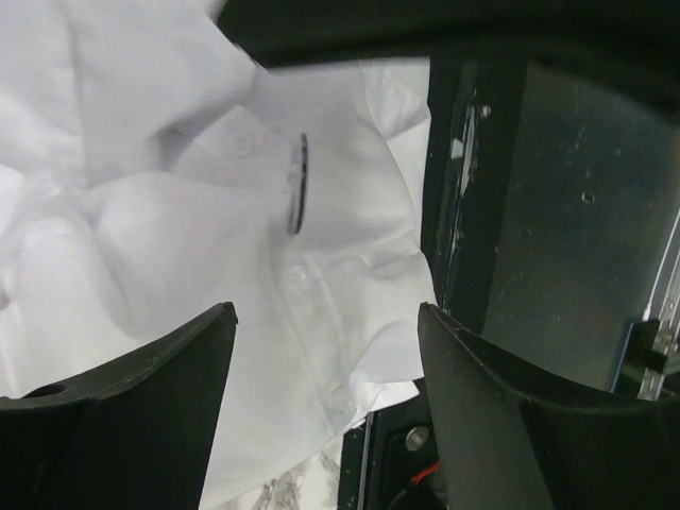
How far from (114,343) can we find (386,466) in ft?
1.096

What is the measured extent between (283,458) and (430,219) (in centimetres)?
24.6

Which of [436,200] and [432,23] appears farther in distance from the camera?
[436,200]

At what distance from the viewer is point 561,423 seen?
0.051 m

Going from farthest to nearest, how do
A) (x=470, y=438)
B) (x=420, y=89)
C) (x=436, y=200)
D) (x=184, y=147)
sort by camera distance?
(x=436, y=200), (x=420, y=89), (x=184, y=147), (x=470, y=438)

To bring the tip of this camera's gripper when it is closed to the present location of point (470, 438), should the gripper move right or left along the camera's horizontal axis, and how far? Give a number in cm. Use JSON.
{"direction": "right", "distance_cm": 3.3}

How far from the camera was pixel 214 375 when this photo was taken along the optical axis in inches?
4.78

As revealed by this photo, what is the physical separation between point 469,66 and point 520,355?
33.5cm

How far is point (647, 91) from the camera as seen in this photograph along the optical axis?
0.328 ft

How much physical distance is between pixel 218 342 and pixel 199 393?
0.019m

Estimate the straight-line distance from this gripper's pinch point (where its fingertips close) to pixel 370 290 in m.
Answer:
0.084

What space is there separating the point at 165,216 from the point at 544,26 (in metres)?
0.199

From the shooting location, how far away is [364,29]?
3.78 inches

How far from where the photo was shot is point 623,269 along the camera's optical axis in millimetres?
554

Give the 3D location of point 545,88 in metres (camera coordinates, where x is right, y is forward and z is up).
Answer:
(0.198, 0.402, 0.167)

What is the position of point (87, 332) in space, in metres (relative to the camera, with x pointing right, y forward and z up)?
(-0.127, 0.206, -0.036)

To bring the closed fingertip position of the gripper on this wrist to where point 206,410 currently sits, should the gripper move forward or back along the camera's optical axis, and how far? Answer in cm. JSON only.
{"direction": "back", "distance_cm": 3.4}

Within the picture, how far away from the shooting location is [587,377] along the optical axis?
587mm

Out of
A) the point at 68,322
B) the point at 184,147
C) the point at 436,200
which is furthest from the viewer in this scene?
the point at 436,200

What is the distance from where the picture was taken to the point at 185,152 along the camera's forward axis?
235mm

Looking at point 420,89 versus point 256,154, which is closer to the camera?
point 256,154

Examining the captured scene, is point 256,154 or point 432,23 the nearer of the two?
point 432,23

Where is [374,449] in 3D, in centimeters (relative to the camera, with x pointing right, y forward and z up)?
(3.4, 43.8, -20.1)

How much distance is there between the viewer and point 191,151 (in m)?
0.232

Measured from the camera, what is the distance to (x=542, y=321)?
50.3 centimetres

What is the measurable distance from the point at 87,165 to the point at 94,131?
17 millimetres

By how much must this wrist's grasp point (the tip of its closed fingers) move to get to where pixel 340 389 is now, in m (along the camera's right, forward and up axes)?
(0.005, 0.084, -0.054)
